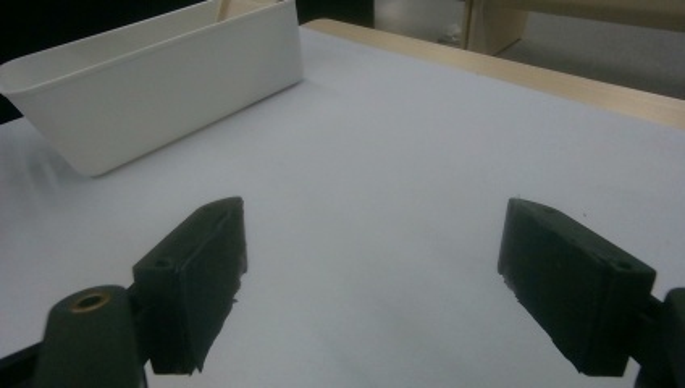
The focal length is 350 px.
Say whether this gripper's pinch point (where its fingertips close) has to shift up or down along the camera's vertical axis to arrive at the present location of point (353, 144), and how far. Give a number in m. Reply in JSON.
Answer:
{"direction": "up", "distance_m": 0.052}

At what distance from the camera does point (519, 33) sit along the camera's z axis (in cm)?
206.8

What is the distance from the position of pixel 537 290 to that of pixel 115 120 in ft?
1.15

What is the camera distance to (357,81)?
1.368 feet

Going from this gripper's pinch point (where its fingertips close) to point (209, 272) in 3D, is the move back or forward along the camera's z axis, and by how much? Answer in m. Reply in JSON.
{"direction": "back", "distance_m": 0.039}

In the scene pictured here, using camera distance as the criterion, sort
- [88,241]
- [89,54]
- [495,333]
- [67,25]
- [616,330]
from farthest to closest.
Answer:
[67,25]
[89,54]
[88,241]
[495,333]
[616,330]

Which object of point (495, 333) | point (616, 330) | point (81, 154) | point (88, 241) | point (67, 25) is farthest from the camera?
point (67, 25)

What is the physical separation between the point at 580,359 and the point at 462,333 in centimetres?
12.2

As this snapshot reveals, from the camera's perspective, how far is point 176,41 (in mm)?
315

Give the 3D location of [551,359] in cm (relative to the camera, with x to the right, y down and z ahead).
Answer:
(10.3, 8.1, 17.1)

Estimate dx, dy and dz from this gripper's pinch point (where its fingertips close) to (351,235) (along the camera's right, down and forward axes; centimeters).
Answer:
(-0.2, 2.2, 13.4)

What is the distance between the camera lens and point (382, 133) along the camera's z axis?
1.095 feet

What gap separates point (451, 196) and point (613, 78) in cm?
190.2

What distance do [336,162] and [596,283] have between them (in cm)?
25.2

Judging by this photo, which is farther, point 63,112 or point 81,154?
point 81,154

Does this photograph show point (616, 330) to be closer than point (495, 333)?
Yes

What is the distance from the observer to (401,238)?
0.24 m

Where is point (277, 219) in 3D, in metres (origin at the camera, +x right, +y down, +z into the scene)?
(-0.049, 0.019, 0.266)

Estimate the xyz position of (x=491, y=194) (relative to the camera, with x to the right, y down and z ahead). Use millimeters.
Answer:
(111, 1, 259)

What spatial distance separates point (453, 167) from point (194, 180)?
8.78 inches

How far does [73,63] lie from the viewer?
0.35 metres

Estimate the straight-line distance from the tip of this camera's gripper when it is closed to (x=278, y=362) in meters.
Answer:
0.12

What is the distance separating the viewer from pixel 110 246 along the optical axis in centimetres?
26.4

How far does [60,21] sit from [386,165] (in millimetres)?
782

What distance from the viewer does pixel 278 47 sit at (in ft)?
1.26

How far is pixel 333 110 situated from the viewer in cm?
37.4

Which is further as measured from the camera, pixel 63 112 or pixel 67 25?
pixel 67 25
